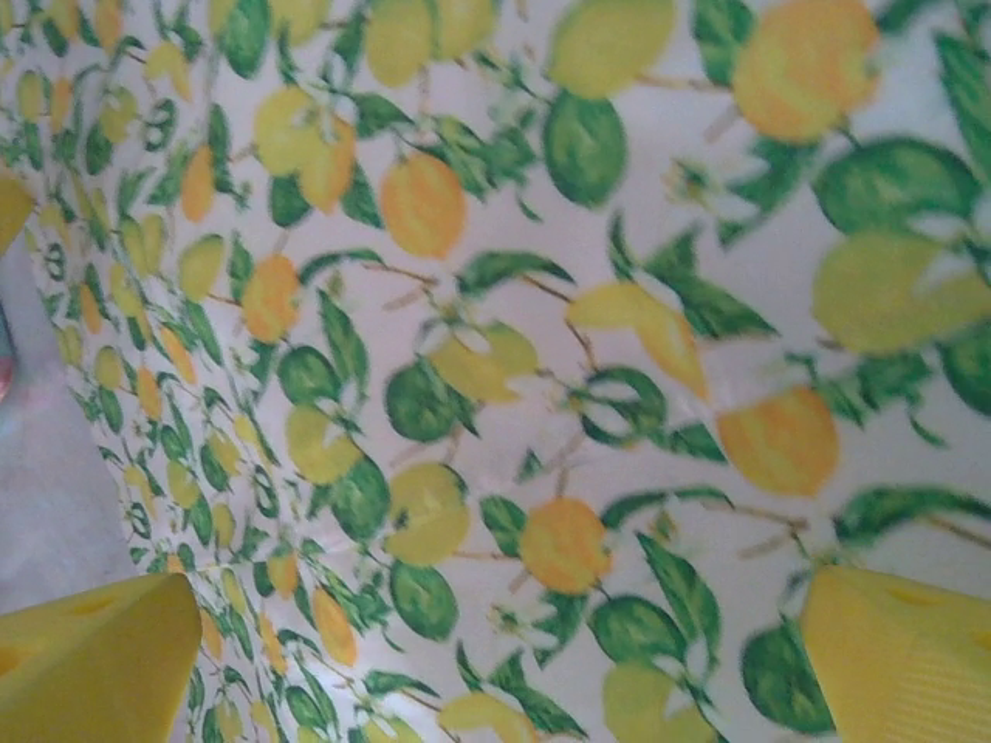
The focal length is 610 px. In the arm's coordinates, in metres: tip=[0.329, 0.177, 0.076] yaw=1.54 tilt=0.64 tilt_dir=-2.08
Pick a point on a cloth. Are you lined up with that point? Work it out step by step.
Cloth: pixel (542, 506)
Spot straight below the gripper: (628, 493)
Gap right in the picture ≈ -0.023 m
Gap up in the picture ≈ -0.009 m
Picture right, in the arm's axes = (cos(yaw), sin(yaw)) = (cos(1.54), sin(1.54)) = (0.031, 1.000)
Picture up, in the arm's axes = (-sin(yaw), cos(yaw)) = (-1.000, 0.031)
Move = gap right × picture right + gap up × picture up = -0.023 × (0.031, 1.000) + (-0.009) × (-1.000, 0.031) = (0.008, -0.023) m
New position = tip + move = (0.329, 0.177) + (0.008, -0.023) = (0.337, 0.154) m
Distance to move = √(0.008² + (-0.023)²) = 0.024 m
Lined up (within 0.02 m)? 0.024 ≥ 0.02, so no
